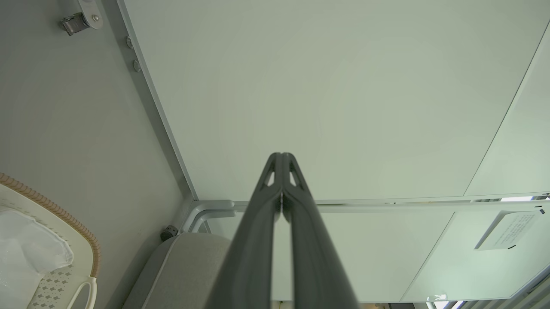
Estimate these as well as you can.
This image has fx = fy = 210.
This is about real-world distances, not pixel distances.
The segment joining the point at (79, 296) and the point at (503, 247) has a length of 1701mm.
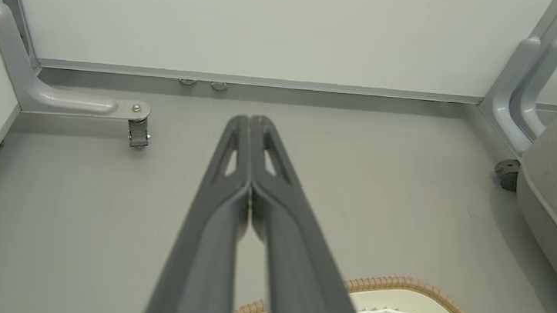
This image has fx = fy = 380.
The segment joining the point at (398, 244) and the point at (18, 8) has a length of 814mm.
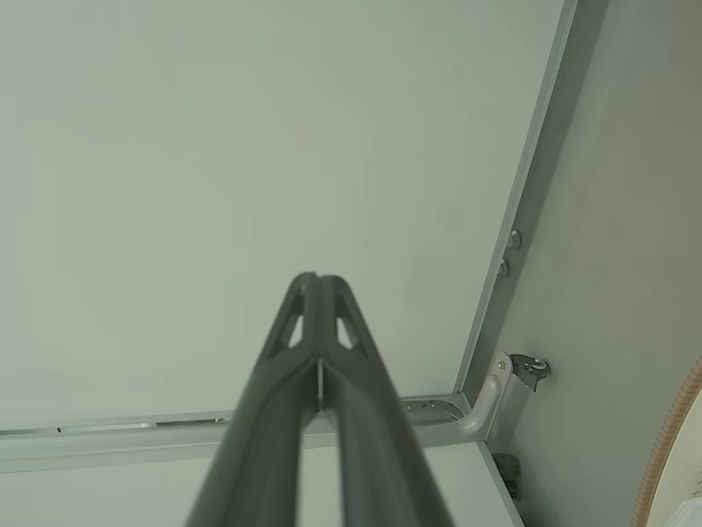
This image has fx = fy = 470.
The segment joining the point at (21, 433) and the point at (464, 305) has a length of 948mm.
